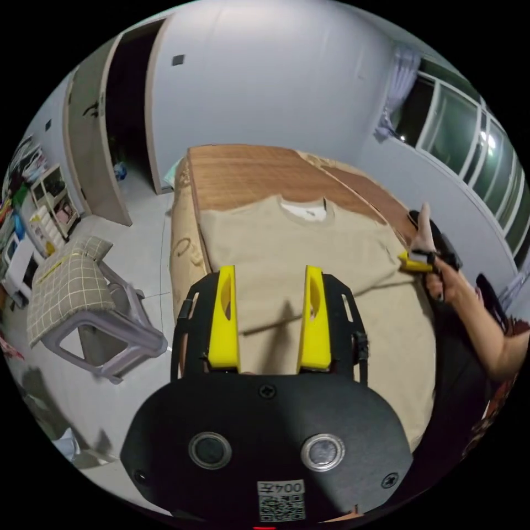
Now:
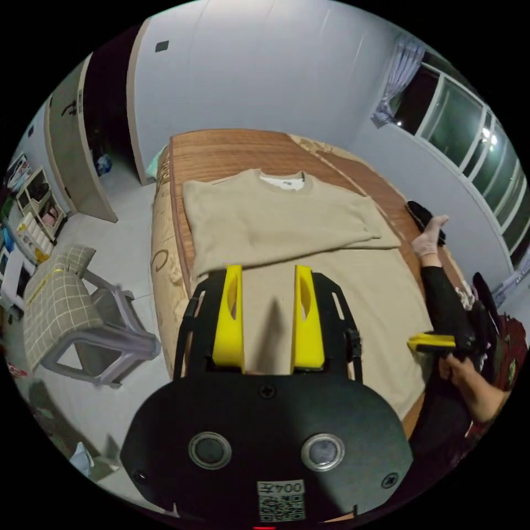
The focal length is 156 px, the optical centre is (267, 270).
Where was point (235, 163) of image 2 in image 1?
[248, 173]
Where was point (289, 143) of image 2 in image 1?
[296, 158]
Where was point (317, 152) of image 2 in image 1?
[323, 167]
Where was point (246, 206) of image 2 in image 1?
[259, 207]
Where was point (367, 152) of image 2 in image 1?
[371, 166]
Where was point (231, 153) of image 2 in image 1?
[244, 165]
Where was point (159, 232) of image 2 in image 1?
[182, 225]
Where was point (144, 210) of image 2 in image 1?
[158, 217]
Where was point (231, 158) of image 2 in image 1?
[245, 169]
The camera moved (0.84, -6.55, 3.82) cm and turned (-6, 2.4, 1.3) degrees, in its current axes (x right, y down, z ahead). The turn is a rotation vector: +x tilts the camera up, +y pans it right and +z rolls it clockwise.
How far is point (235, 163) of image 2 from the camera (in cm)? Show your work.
Same point in image 1: (248, 173)
Lens distortion: too large to triangulate
Depth ≈ 53.9 cm
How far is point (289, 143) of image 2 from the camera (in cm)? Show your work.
Same point in image 1: (296, 158)
Lens distortion: too large to triangulate
Depth ≈ 83.6 cm
